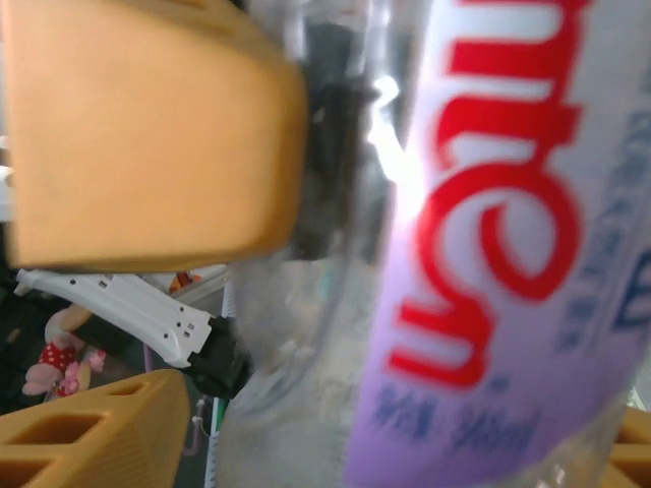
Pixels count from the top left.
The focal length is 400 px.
Of point (470,369) and point (120,408), nearest the camera position is point (470,369).
The photo places point (214,385) at a depth of 19 inches.
The distance from the camera to point (206,470) is 21 inches.
Judging by eye, point (522,267) is 2 inches from the camera.
Seen from the camera, point (172,314) lies at a depth of 18 inches.
From the lens, point (620,466) is about 2 inches away.
As the crow flies, point (522,267) to point (172,314) is 18 inches.
